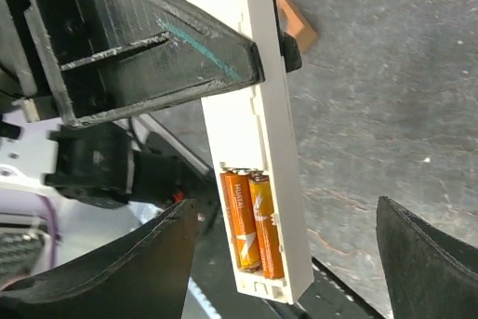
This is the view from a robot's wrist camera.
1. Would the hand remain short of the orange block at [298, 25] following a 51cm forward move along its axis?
No
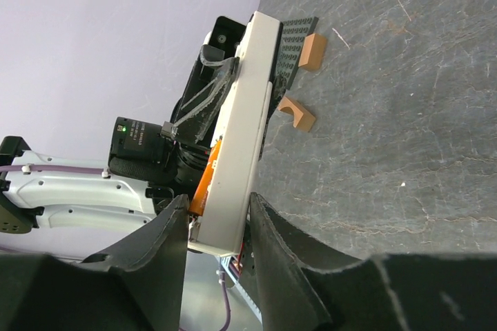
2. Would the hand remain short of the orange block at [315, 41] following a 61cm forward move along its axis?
No
